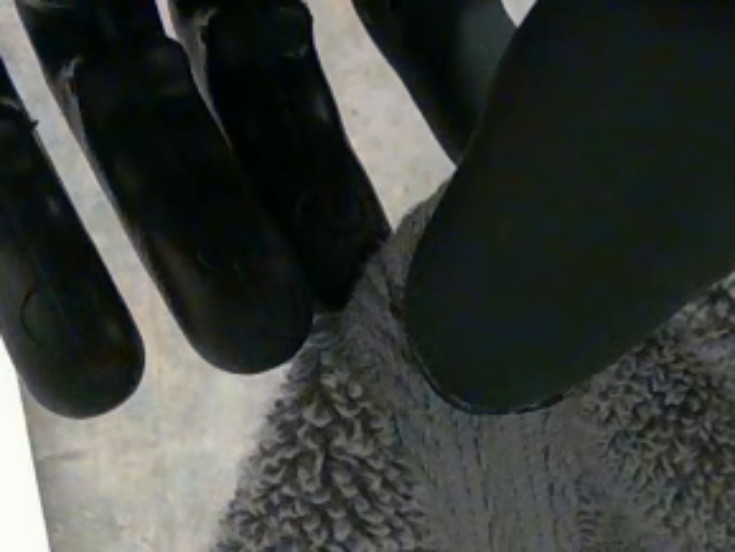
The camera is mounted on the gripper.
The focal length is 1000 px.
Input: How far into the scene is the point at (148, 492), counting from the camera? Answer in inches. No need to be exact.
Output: 28
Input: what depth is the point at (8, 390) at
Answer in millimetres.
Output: 690
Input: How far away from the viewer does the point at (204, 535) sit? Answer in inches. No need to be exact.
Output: 28
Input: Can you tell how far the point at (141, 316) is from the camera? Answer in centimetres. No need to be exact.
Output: 70
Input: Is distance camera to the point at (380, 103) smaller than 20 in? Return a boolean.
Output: false
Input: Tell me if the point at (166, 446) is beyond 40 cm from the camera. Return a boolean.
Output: true
